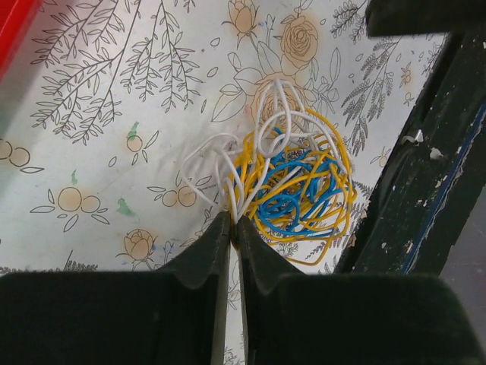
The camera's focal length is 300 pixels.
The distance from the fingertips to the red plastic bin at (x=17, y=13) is 11.7 cm.
